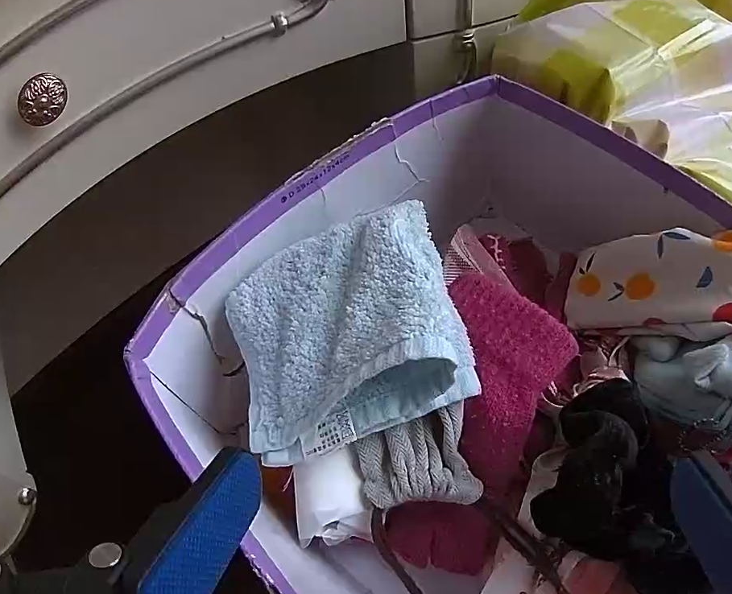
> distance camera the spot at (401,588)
22.5 cm.
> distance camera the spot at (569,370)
21.4 cm.
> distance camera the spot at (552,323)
21.9 cm.
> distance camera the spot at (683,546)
14.2 cm.
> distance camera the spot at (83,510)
72.7 cm.
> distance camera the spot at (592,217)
26.5 cm.
